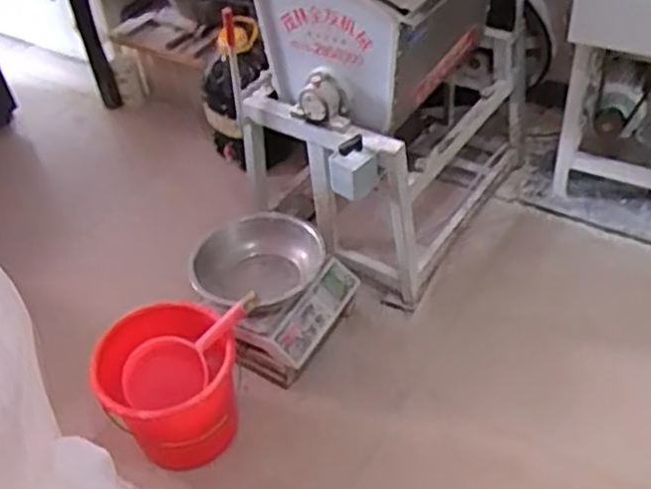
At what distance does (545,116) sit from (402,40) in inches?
47.71

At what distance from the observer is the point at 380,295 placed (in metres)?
2.102

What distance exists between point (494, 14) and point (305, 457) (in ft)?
4.433

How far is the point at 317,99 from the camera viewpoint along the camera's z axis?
1800 millimetres

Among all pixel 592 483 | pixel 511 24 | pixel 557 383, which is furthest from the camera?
pixel 511 24

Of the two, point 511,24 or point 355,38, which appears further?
point 511,24

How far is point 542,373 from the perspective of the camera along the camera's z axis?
1.934 meters

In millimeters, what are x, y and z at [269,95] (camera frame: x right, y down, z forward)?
(-150, -399, 2000)

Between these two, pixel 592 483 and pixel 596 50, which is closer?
pixel 592 483

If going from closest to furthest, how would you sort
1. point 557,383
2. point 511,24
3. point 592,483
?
1. point 592,483
2. point 557,383
3. point 511,24

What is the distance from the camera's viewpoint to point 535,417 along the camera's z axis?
1841 mm

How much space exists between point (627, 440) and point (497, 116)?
1170 millimetres

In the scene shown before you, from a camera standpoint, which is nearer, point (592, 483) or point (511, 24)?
point (592, 483)

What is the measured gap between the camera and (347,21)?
1699mm

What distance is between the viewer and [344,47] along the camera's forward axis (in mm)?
1754

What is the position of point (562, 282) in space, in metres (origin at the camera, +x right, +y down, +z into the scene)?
(0.703, 0.112, 2.197)

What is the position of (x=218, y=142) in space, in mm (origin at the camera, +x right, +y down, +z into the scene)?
(-374, -355, 2615)

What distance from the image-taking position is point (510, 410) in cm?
187.1

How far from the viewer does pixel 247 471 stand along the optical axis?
1780mm

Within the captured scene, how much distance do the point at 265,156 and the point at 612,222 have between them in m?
1.151

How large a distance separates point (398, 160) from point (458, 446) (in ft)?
2.353

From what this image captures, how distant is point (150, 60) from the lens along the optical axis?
2.501m

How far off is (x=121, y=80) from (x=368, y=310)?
4.440ft
